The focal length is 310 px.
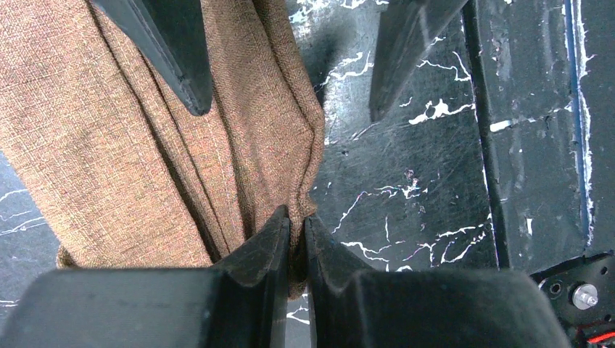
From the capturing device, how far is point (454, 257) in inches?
8.20

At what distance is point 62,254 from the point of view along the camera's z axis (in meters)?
0.158

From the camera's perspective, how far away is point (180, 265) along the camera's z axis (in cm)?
16.5

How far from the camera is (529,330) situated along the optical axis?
0.097 feet

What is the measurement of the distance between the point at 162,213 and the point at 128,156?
0.107 ft

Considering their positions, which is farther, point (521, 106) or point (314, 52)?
point (521, 106)

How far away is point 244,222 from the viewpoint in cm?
16.6

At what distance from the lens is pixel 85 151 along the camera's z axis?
0.497 feet

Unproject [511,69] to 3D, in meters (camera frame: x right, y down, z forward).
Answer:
(0.133, -0.068, 0.197)

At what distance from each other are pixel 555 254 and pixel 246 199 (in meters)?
0.227

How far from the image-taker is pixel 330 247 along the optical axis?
95 millimetres

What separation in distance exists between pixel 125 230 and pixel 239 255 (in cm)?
10.0

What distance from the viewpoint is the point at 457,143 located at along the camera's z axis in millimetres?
196

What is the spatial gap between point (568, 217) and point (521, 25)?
13.8 cm

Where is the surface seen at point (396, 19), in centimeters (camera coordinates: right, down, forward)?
(2.8, -4.6, 9.1)

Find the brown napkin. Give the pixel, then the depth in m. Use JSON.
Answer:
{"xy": [138, 138], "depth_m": 0.155}

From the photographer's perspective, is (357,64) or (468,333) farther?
(357,64)

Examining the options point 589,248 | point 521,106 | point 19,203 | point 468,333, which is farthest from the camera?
point 589,248
